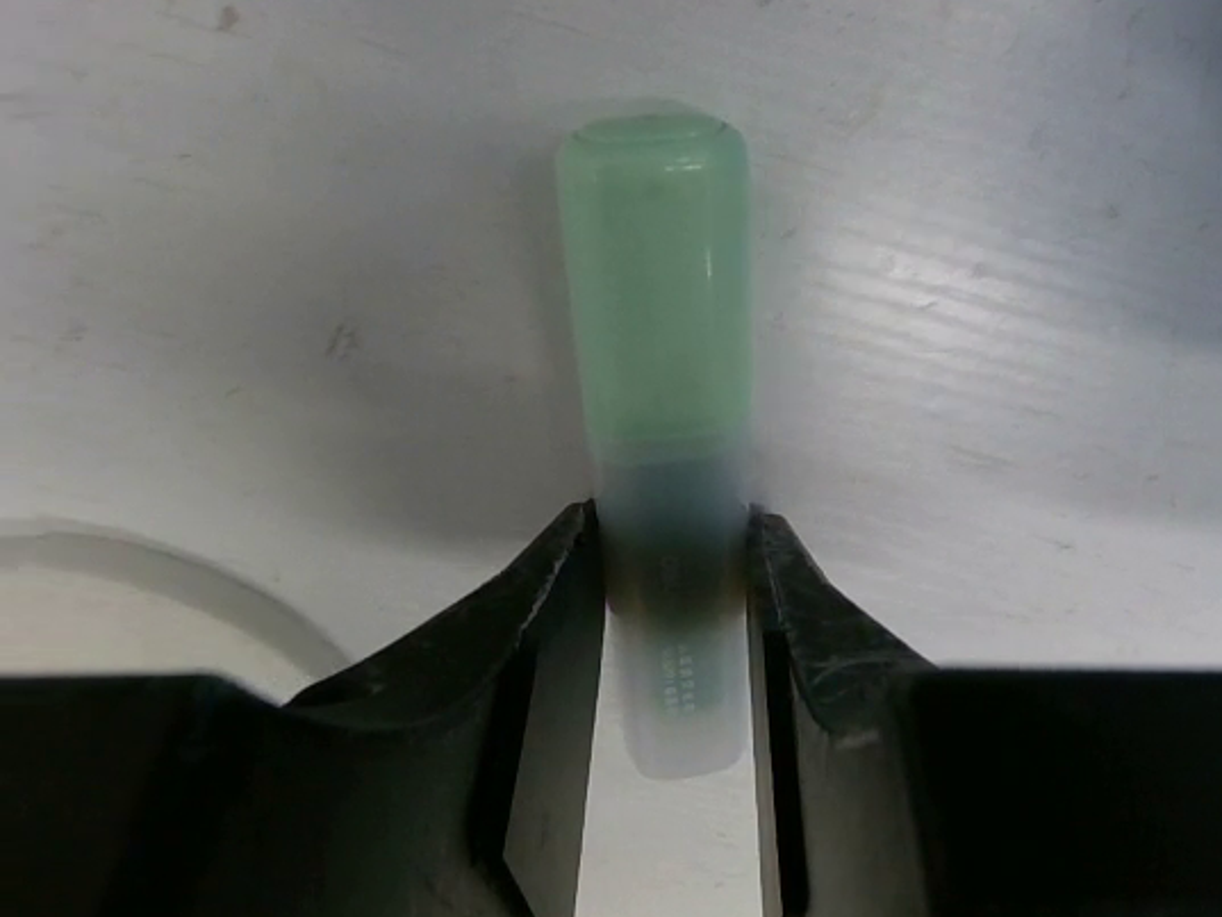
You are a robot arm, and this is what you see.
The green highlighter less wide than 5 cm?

Yes

